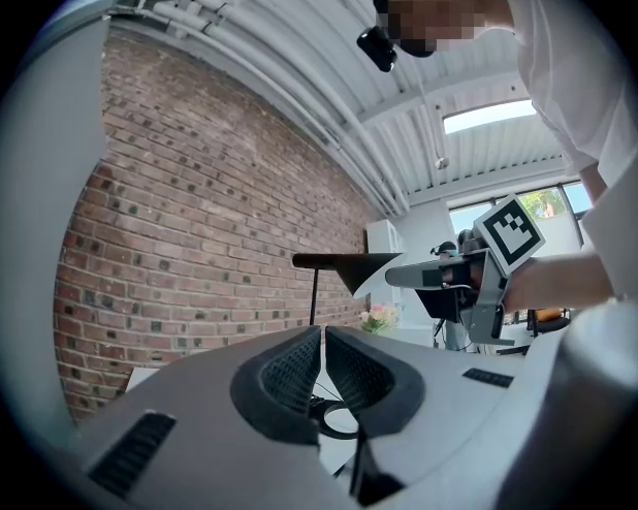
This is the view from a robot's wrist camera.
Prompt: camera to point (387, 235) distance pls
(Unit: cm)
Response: 161.9 cm

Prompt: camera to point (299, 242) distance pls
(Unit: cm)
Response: 102.6 cm

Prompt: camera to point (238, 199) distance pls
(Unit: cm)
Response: 72.8 cm

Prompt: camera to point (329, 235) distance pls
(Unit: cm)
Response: 129.4 cm

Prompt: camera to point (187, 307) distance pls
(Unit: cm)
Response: 49.7 cm

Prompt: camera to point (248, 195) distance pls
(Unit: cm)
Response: 77.0 cm

